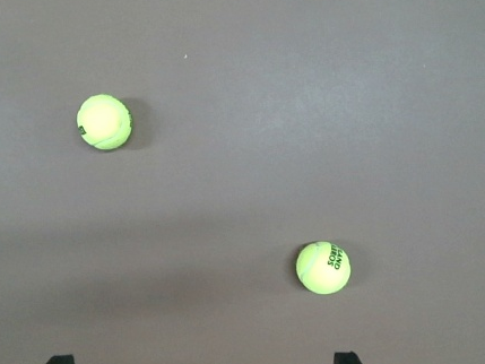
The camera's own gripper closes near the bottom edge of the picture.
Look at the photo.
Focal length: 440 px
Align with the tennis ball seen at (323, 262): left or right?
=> right
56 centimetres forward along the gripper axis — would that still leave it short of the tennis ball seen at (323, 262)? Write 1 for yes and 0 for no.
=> 0
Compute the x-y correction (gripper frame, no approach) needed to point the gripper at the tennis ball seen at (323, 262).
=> right: 12.5 centimetres, down: 5.9 centimetres
